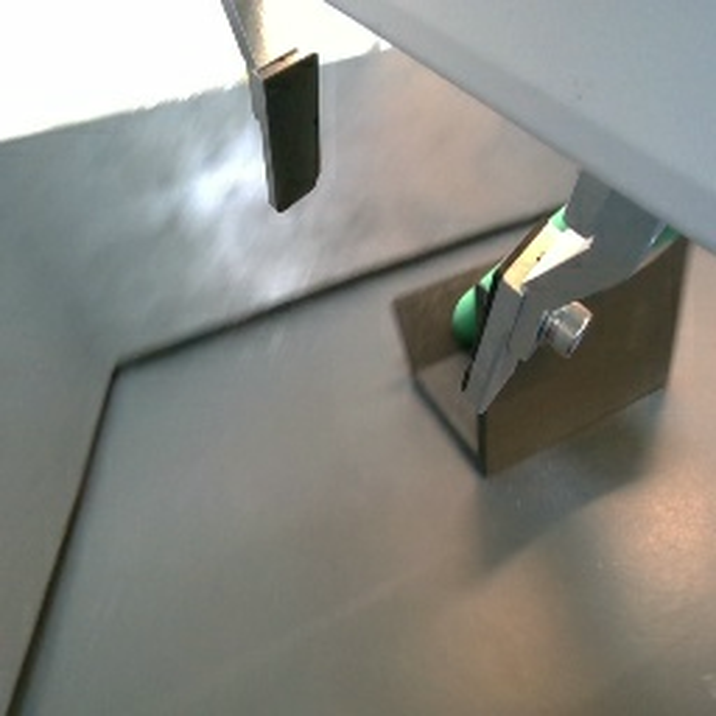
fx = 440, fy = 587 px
- Can you tell how far the surface at x=158, y=104 is from the camera?
- 432 millimeters.
- how far the surface at x=146, y=323 from the surface at x=138, y=636
- 236 millimeters.
- What's the depth to the surface at x=82, y=655?
- 182 millimeters.
